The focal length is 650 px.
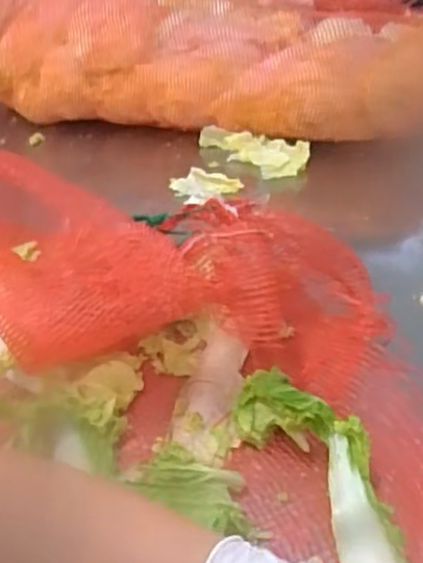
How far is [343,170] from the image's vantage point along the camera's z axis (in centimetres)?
92.2

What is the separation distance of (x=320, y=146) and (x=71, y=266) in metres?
0.49

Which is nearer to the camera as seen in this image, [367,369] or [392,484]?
[392,484]

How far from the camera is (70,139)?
3.350 ft

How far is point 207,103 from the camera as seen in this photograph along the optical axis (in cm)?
94.8

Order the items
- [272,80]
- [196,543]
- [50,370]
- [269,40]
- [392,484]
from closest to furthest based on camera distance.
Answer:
[196,543] → [392,484] → [50,370] → [272,80] → [269,40]

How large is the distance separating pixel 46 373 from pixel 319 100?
1.804 feet

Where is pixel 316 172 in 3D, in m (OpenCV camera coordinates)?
(0.144, -0.153, 0.914)

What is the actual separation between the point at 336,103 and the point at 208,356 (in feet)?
1.52

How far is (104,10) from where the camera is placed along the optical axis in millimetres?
959

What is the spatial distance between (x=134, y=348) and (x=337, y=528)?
23.9cm

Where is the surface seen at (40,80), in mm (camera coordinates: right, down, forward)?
(-275, -324, 998)

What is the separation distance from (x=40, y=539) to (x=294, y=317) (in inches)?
15.14

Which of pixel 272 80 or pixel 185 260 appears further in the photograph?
pixel 272 80

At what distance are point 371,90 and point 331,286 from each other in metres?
0.40

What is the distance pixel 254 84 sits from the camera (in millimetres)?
923

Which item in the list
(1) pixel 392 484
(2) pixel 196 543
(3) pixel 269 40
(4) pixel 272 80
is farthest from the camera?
(3) pixel 269 40

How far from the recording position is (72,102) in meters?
0.99

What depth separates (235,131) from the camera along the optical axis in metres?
0.95

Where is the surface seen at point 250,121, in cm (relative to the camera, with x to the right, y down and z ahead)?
(5.7, -23.6, 94.8)

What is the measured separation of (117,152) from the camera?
1.00 m

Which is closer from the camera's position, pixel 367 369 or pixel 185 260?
pixel 185 260

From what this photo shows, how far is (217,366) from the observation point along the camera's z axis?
59.1cm
